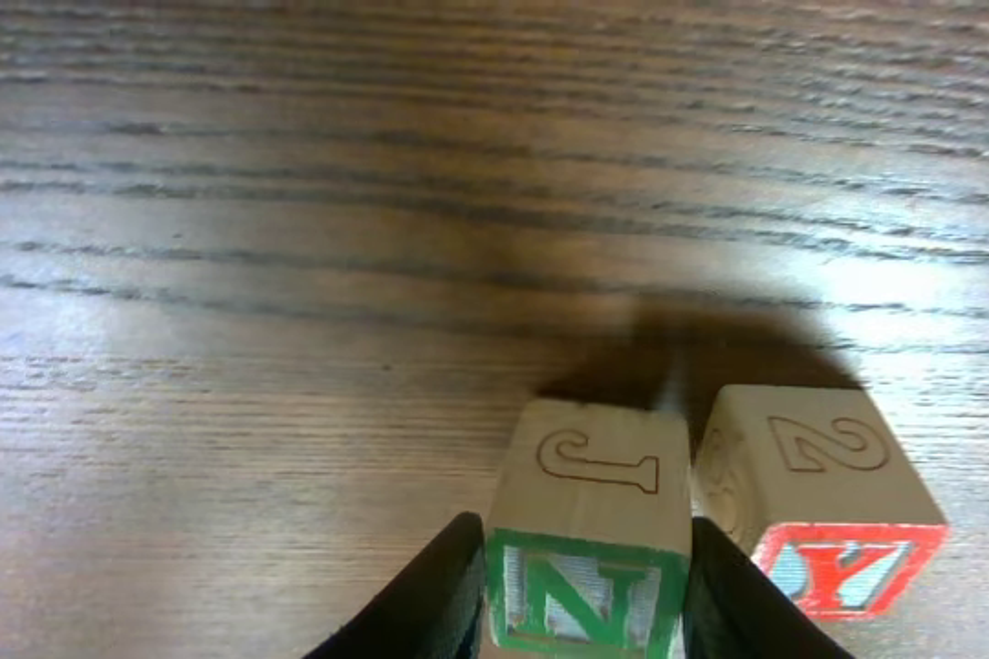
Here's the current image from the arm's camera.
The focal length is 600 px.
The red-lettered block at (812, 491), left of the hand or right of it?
right
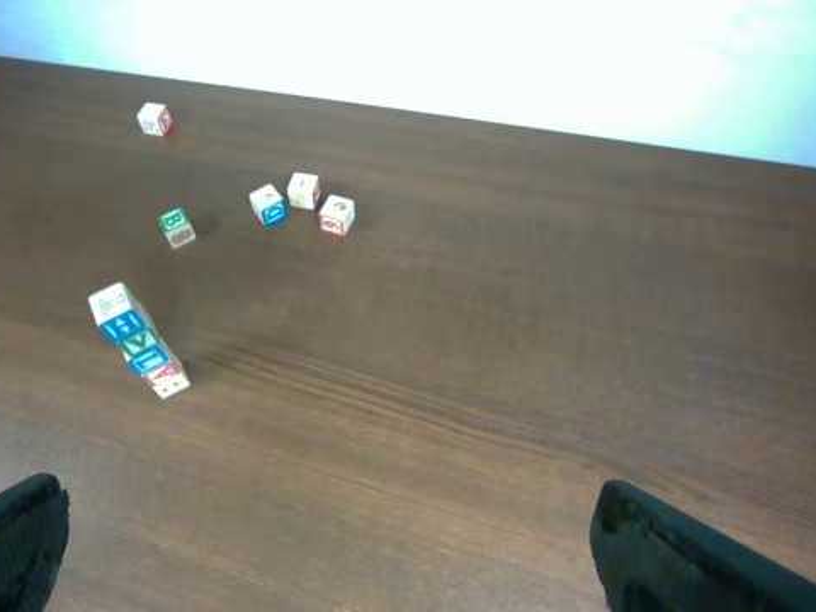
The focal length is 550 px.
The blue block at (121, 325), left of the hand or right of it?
left
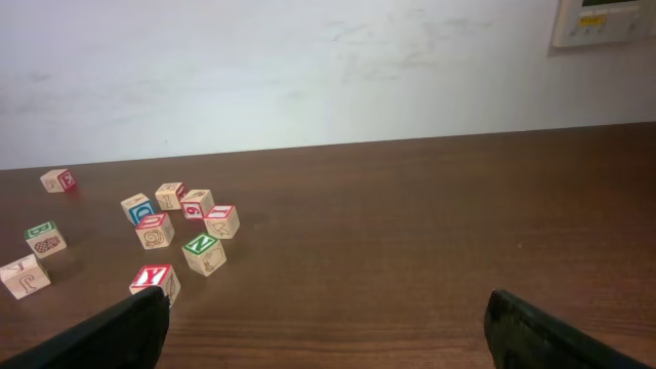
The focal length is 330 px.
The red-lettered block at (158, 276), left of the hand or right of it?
left
